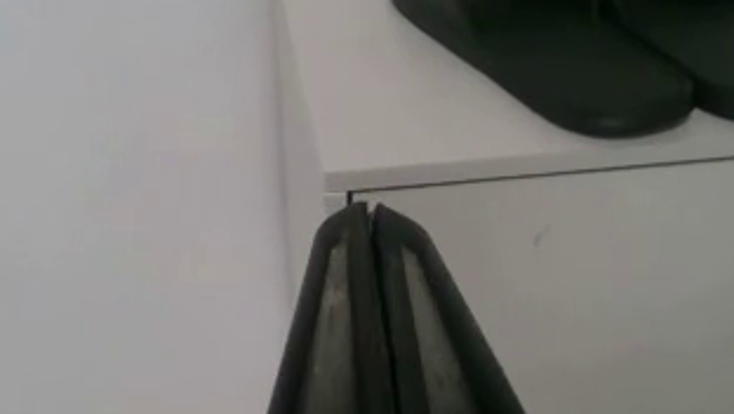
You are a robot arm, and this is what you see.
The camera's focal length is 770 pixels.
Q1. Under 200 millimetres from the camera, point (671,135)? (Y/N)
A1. N

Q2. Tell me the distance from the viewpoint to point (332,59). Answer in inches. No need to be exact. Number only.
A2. 16

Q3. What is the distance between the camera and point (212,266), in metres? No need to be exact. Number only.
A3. 0.71

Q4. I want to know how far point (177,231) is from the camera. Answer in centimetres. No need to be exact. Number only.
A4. 68

